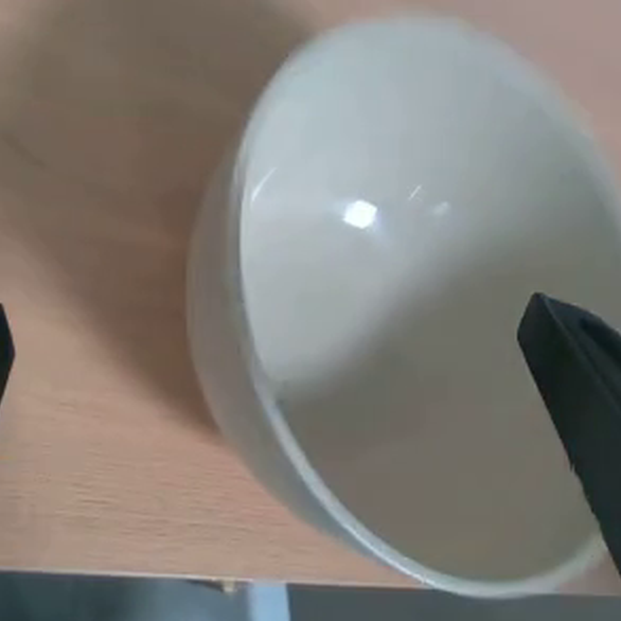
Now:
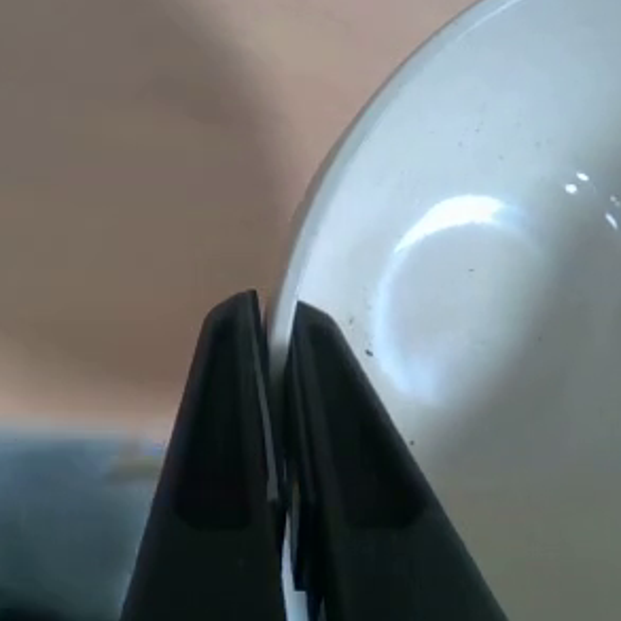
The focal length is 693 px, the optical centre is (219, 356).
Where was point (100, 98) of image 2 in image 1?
[127, 202]
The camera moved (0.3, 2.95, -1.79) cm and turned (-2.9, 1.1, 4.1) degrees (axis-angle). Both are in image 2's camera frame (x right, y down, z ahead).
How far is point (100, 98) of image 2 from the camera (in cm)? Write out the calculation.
Match in image 1: (127, 202)
Lens distortion: small
Without the rotation = (127, 202) rotated by (2.9, -1.1, -4.1) degrees = (100, 172)
Parallax in y = 172 - 98 = 74 px
Pixels from centre = 172 - 356 = -184 px
Depth = (focal length * move down - pixels from centre * move ahead) / parallax = (693 * 2.95 - (-184) * (-1.79)) / 74 = (2044.35 - 329.36) / 74 = 1714.99 / 74 = 23.2 cm
